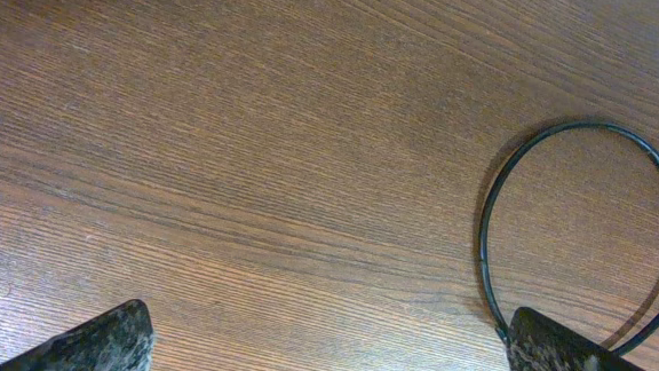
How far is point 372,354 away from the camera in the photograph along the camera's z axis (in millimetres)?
243

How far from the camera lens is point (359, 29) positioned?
0.237 metres

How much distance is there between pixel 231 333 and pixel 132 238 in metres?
0.082

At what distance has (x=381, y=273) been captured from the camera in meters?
0.242

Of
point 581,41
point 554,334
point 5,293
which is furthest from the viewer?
point 581,41

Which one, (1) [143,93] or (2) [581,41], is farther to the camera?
(2) [581,41]

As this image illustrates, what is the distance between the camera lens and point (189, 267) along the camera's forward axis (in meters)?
0.221

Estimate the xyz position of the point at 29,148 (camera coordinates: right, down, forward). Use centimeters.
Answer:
(-16.4, -2.0, 20.5)

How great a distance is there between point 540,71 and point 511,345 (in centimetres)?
23.1

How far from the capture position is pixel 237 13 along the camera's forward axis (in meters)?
0.224

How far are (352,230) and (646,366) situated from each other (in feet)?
0.877

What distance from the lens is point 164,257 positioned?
0.718 feet

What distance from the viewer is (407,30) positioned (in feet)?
0.795

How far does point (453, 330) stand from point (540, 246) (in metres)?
0.088

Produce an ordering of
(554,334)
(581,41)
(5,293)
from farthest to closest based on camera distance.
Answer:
(581,41) > (5,293) > (554,334)

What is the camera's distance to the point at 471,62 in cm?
25.1

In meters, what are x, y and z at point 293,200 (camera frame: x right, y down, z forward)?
(-0.022, 0.010, 0.231)

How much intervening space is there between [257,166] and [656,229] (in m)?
0.308

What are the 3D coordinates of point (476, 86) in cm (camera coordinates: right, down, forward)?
(10.0, -6.7, 25.2)

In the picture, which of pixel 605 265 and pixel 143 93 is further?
pixel 605 265

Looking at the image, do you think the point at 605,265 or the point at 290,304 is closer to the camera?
the point at 290,304

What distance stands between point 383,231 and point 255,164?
92mm

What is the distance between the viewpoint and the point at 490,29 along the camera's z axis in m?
0.253
